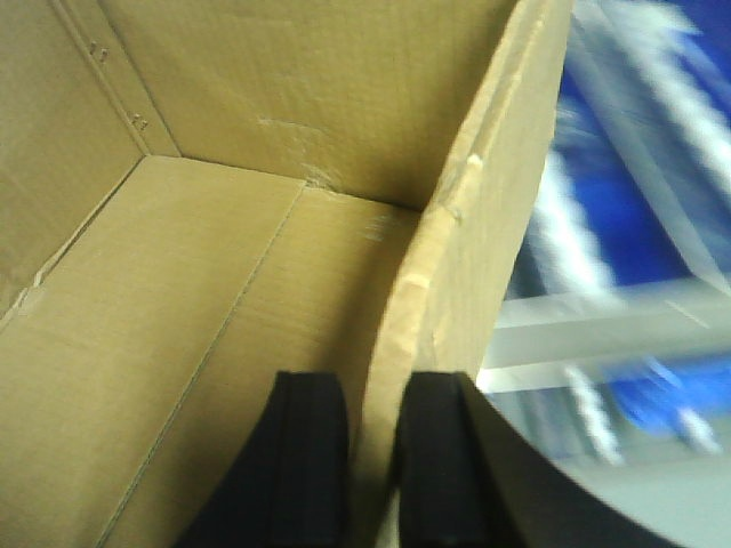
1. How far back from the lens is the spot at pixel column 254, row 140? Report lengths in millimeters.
386 millimeters
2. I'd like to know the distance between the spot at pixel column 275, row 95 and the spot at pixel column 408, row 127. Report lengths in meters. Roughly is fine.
0.09 meters
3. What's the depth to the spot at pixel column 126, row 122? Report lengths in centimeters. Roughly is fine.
41 centimeters
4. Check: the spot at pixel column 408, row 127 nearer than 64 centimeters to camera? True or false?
True
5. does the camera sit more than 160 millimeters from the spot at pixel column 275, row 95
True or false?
True
